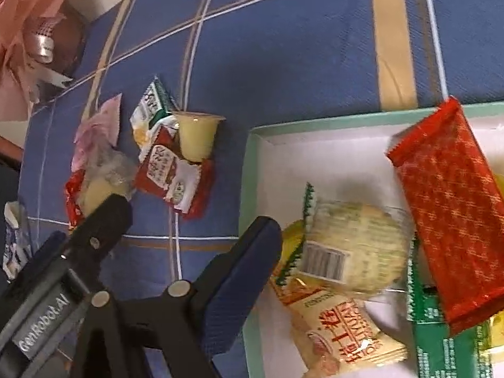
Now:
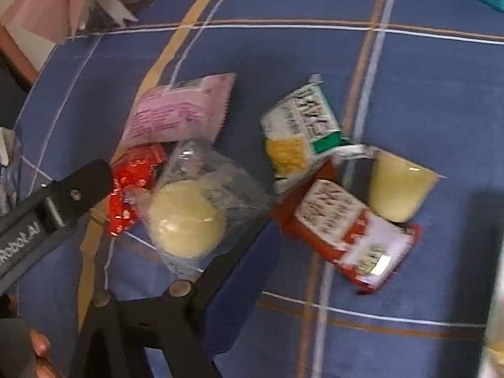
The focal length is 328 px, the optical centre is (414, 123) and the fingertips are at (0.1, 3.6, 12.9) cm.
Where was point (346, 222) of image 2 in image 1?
[167, 169]
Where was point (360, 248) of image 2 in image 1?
[173, 185]
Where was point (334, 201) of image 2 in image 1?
[161, 157]
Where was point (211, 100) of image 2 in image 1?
[109, 116]
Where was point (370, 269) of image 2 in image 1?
[179, 199]
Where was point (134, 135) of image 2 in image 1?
[76, 161]
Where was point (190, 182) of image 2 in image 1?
[98, 175]
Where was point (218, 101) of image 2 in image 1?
[113, 116]
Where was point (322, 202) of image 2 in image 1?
[156, 160]
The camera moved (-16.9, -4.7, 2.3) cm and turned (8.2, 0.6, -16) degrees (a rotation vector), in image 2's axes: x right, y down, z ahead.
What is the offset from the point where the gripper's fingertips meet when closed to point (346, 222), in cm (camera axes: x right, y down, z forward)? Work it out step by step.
In image 1: (167, 169)
Lens distortion: too large to triangulate
Depth ≈ 17.8 cm
Right of the camera ≈ -3.9 cm
Down from the camera ≈ 5.6 cm
From the fingertips = (right, down, depth) − fingertips = (-3.9, 5.6, 17.8) − (0.1, 3.6, 12.9) = (-4.0, 2.0, 4.9) cm
Is that point where the fingertips would close? no
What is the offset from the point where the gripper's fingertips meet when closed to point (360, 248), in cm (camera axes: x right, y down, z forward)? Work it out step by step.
In image 1: (173, 185)
Lens distortion: too large to triangulate
Depth ≈ 17.0 cm
Right of the camera ≈ -2.9 cm
Down from the camera ≈ 6.9 cm
From the fingertips = (right, down, depth) − fingertips = (-2.9, 6.9, 17.0) − (0.1, 3.6, 12.9) = (-3.0, 3.3, 4.1) cm
Is that point where the fingertips would close? no
